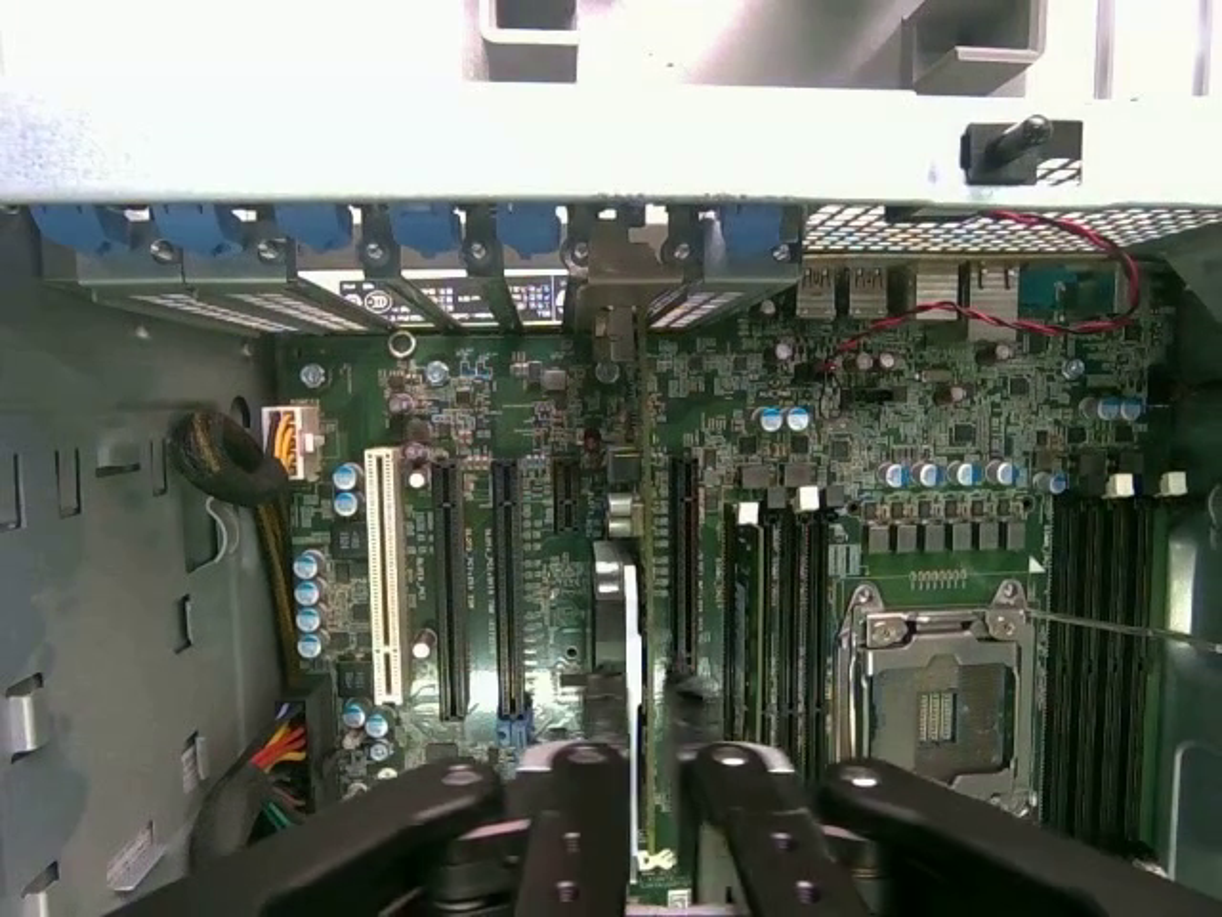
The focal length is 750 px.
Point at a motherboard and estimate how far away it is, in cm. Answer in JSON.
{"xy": [842, 526], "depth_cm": 27.1}
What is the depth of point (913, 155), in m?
0.11
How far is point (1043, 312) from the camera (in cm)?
27.0
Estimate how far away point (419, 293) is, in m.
0.18
